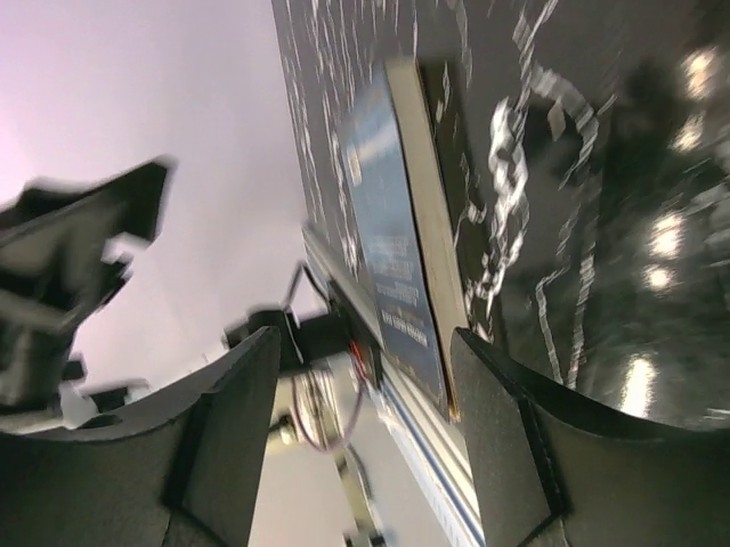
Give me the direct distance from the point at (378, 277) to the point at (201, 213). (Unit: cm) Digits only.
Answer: 51
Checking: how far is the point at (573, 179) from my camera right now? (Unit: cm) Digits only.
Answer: 16
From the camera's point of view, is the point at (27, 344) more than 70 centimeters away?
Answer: Nope
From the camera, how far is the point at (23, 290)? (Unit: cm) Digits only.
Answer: 26
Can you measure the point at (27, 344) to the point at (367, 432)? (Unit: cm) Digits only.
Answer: 46
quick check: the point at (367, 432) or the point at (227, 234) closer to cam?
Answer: point at (367, 432)
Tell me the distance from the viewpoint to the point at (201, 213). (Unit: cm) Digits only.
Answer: 76
